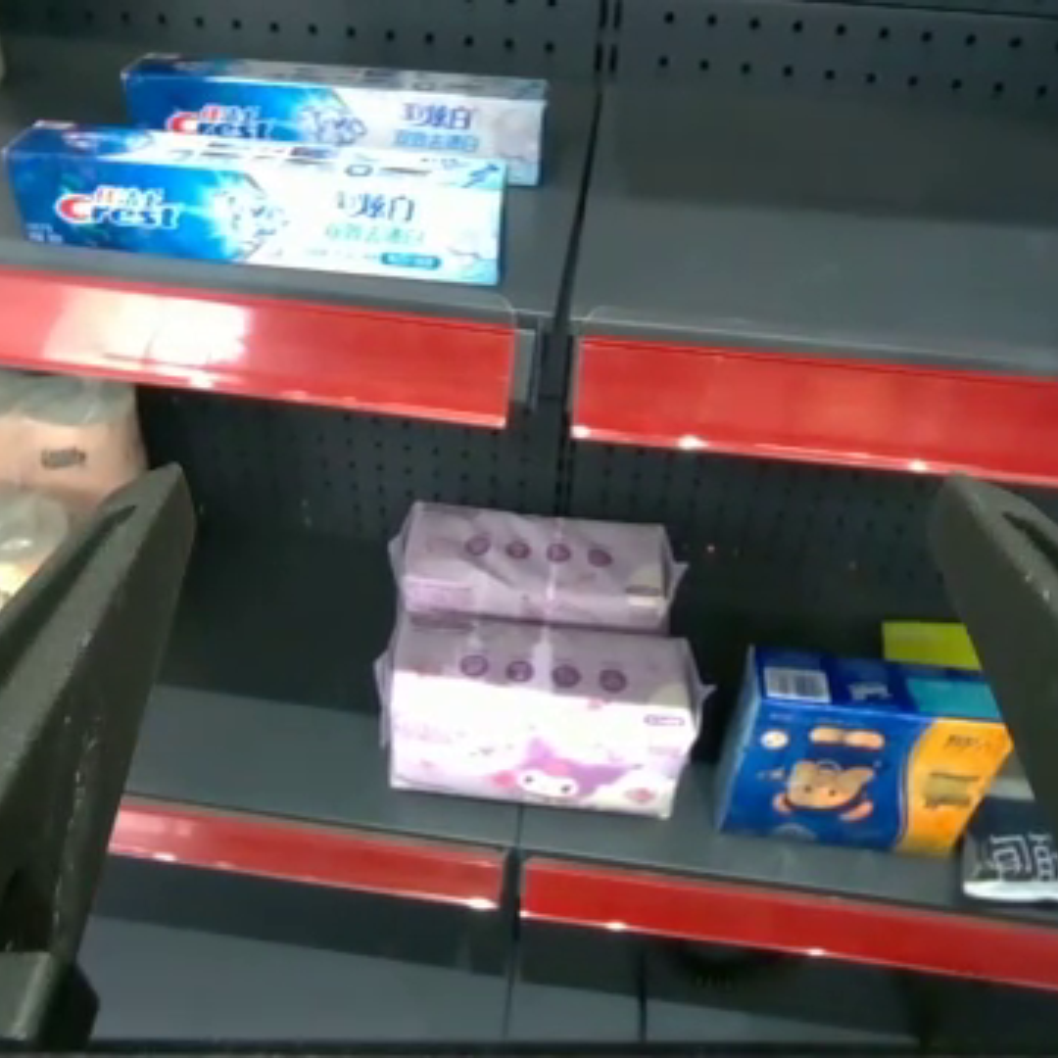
What does the blue box located at (871, 745) measure across? (in inches) 6.5 in
